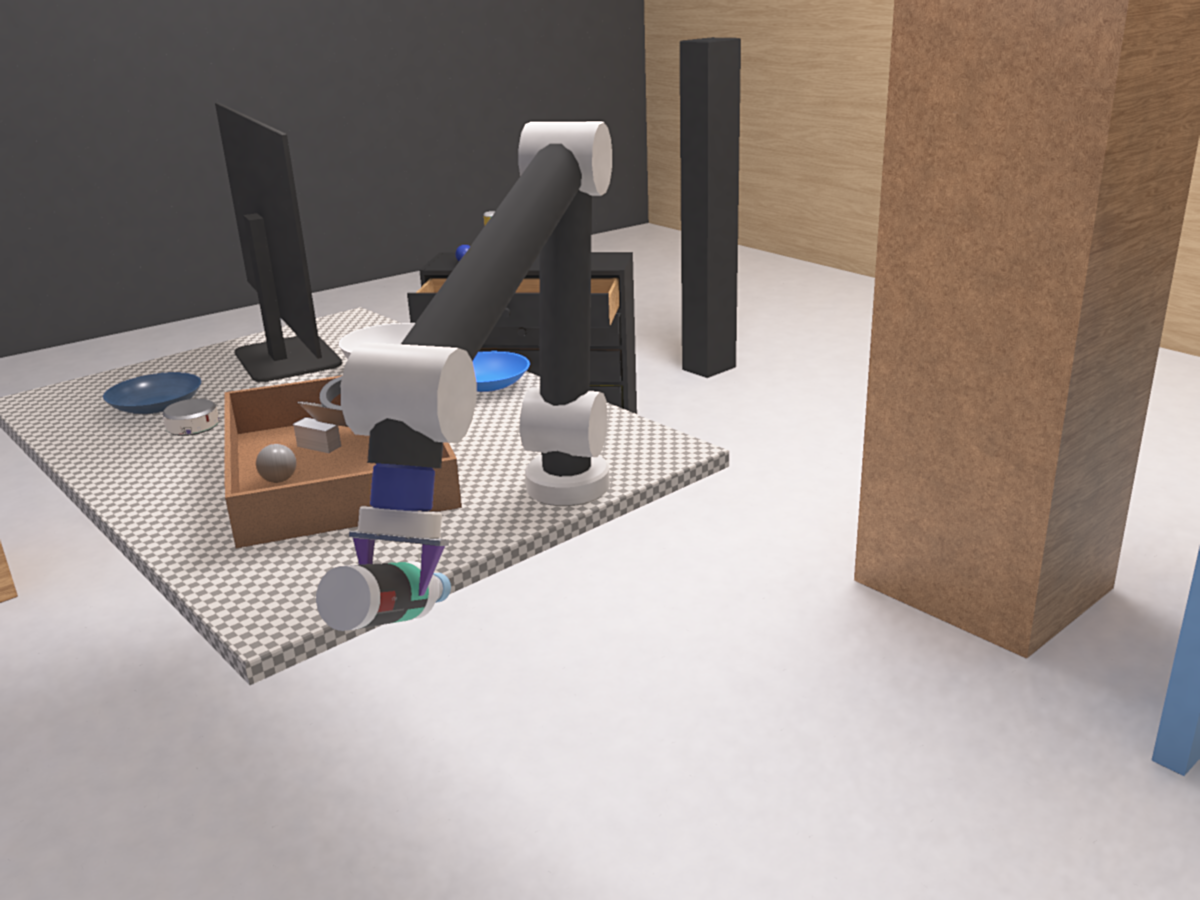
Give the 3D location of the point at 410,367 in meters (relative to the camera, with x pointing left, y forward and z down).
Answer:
(0.173, 0.967, -0.076)

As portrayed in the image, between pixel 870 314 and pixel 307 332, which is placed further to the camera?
pixel 870 314

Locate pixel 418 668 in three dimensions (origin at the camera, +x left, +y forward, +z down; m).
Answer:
(0.399, 2.320, 0.480)

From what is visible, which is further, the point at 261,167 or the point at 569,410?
the point at 261,167

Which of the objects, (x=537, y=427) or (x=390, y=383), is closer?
(x=390, y=383)

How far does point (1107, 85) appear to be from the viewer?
1.786m

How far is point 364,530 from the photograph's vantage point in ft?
3.285

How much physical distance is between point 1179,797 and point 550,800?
112.4 centimetres

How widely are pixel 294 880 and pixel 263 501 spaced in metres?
0.790

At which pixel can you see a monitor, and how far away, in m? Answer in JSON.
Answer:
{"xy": [272, 250], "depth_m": 1.920}

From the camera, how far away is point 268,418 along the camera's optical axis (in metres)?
1.724

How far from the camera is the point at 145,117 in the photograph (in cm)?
445.8

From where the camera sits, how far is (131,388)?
188.6 cm

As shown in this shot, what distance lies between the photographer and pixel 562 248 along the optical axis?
1366 millimetres

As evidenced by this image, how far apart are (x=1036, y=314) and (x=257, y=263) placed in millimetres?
1463

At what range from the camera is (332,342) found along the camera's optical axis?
214.4 cm

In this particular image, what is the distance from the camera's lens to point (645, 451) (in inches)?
63.06

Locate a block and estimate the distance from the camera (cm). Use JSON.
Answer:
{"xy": [317, 435], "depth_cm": 163.1}

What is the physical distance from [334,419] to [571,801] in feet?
2.783
